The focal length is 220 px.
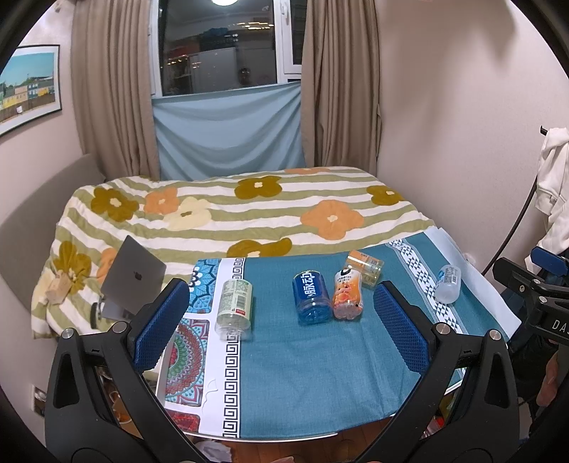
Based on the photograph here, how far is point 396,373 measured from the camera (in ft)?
0.881

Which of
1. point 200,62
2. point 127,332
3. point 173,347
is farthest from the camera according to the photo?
point 200,62

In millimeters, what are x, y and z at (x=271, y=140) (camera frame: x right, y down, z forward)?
(-76, -575, 1559)

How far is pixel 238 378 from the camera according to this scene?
0.945 feet

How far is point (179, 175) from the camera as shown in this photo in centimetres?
154.8

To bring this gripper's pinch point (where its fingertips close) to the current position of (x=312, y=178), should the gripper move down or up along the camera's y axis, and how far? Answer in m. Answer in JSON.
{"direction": "up", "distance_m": 0.265}

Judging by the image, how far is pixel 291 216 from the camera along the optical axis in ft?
3.281

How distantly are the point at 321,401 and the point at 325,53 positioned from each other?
163.6cm

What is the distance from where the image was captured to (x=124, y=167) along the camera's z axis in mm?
1229

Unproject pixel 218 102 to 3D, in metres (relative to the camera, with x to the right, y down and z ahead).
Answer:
(-0.442, -0.809, 1.331)

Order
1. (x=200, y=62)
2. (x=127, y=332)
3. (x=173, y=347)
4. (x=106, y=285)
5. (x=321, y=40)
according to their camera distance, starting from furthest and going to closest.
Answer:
1. (x=200, y=62)
2. (x=321, y=40)
3. (x=106, y=285)
4. (x=173, y=347)
5. (x=127, y=332)

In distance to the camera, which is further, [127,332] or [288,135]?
[288,135]

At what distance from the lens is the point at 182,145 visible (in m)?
1.436

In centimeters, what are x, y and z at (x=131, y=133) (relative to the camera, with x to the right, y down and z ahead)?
(-101.5, -57.4, 114.0)

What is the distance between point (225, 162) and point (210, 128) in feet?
0.943

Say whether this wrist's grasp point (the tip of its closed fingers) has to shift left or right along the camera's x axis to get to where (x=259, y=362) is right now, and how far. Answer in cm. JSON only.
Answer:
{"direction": "left", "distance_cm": 3.9}

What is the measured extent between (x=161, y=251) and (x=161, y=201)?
1.369 feet

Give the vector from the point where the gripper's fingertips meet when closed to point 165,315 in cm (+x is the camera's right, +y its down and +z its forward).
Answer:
(-5.0, 0.7, -5.2)

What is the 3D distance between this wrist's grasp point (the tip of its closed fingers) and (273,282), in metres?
0.357

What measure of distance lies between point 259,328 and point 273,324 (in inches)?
1.11

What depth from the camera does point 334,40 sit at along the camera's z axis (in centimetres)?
105.3

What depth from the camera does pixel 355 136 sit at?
1.498 metres

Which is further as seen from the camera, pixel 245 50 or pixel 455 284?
pixel 245 50

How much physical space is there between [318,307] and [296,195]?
822 millimetres

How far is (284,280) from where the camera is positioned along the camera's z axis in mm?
473

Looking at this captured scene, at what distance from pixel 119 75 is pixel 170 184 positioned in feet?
2.831
